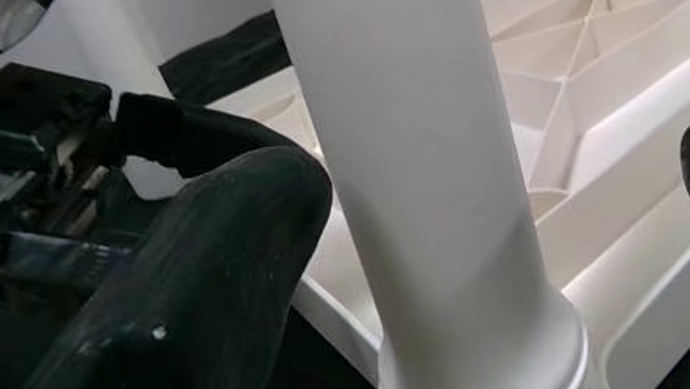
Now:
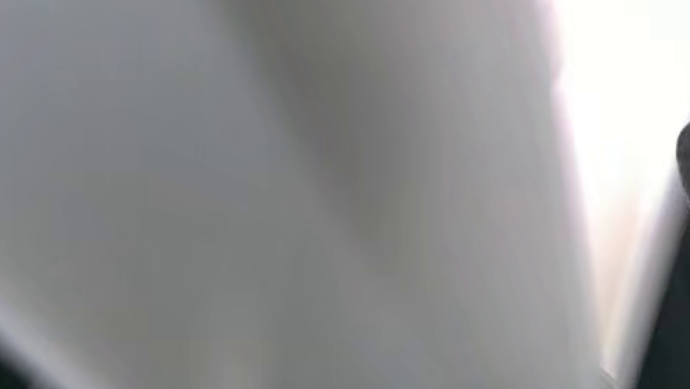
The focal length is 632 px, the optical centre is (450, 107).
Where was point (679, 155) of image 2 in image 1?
on the gripper
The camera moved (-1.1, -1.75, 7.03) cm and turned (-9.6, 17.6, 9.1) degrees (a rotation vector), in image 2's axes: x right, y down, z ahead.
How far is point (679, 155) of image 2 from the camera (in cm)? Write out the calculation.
In image 1: it moves with the camera, so can't triangulate
Estimated depth ≈ 10.3 cm
